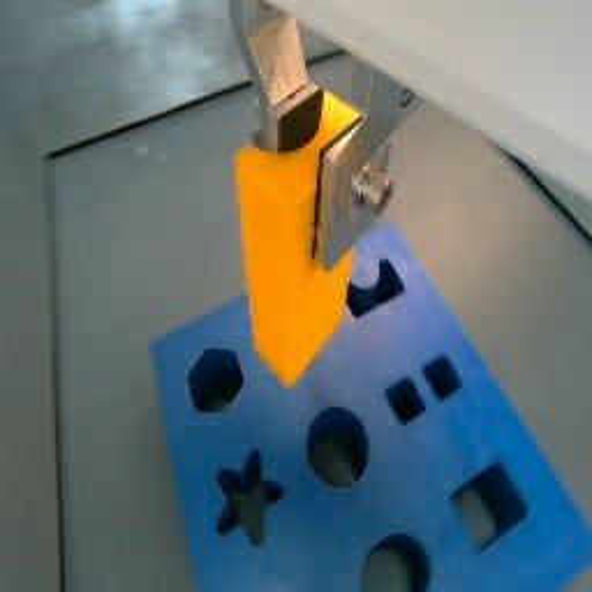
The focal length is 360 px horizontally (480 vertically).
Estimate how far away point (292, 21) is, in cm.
12.0
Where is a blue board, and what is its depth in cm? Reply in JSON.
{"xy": [440, 472], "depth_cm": 23.6}
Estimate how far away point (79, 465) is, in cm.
29.7
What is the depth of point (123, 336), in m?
0.35
